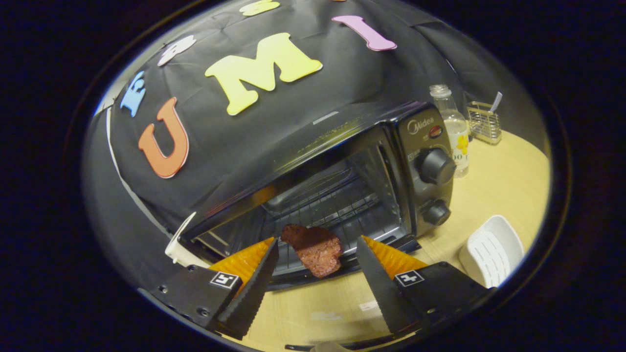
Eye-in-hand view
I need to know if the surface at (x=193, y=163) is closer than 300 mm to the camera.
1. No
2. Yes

1

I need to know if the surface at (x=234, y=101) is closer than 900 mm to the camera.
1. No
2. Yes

2

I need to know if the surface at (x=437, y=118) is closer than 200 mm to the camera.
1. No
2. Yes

2

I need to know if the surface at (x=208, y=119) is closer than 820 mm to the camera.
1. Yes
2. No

1

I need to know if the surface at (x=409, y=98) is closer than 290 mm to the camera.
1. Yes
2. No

2

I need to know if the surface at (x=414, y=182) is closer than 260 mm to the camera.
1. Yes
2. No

1

